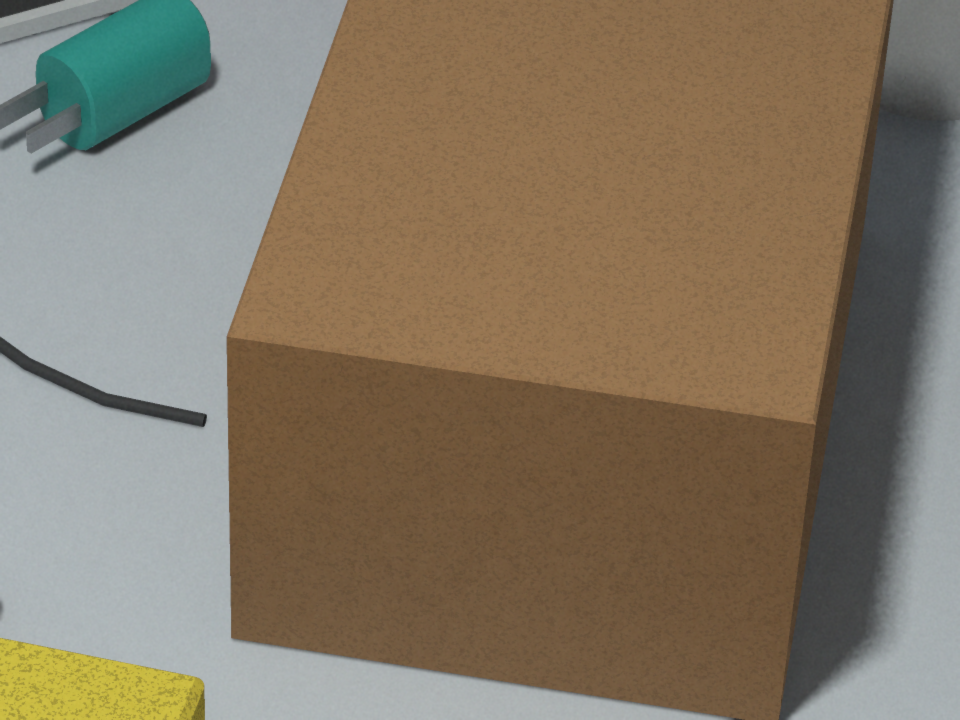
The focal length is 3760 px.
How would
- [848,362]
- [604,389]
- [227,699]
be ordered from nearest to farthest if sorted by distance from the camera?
[604,389] → [227,699] → [848,362]

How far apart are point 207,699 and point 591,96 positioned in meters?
0.159

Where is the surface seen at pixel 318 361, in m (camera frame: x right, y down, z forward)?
(-0.033, 0.000, 0.777)

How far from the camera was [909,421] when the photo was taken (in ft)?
2.949

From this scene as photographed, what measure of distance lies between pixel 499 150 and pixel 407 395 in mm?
73

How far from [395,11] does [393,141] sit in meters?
0.048

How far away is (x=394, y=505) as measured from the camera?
800 mm

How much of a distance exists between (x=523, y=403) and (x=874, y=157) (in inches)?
9.00

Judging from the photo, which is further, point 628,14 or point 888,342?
point 888,342

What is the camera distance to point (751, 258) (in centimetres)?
80.0

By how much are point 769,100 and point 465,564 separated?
0.127 m

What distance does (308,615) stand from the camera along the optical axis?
0.827m

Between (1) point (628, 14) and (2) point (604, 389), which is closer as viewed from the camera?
(2) point (604, 389)

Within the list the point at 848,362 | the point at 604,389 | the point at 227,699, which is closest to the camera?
the point at 604,389

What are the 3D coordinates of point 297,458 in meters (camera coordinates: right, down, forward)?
(-0.039, 0.021, 0.796)

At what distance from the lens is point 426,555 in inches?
31.83

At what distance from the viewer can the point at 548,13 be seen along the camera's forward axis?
0.863 meters

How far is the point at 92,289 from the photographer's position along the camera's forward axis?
92.5 centimetres

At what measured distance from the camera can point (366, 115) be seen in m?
0.832

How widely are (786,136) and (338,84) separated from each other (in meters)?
0.100

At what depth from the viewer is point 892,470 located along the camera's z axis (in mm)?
886

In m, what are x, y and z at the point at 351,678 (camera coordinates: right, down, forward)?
(-0.028, 0.070, 0.830)

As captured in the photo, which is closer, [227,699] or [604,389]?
[604,389]
